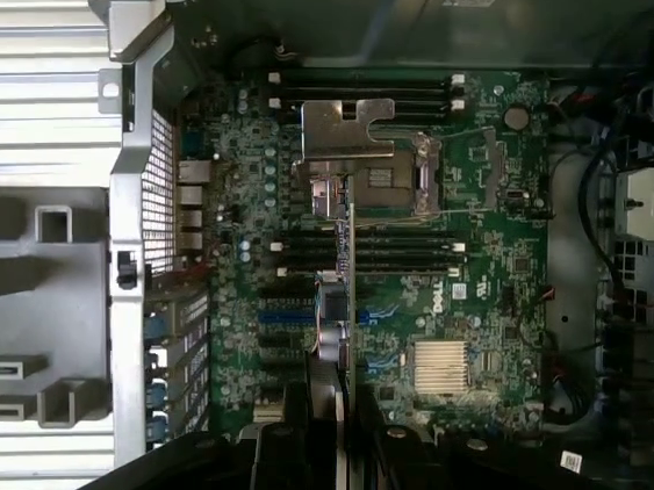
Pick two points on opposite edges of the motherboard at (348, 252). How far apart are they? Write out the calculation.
Actual size ≈ 29.9 cm
Edges: (184, 252), (546, 252)
Size in the image = 546 - 184 = 362 px
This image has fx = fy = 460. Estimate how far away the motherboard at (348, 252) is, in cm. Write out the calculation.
Distance from the camera = focal length × actual size / size in the image = 460 × 29.9 / 362 = 38.0 cm
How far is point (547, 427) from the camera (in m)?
0.39
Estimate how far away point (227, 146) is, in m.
0.38
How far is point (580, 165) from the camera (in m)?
0.38
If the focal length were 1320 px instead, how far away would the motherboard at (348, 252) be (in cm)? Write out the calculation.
Distance from the camera = focal length × actual size / size in the image = 1320 × 29.9 / 362 = 109.0 cm
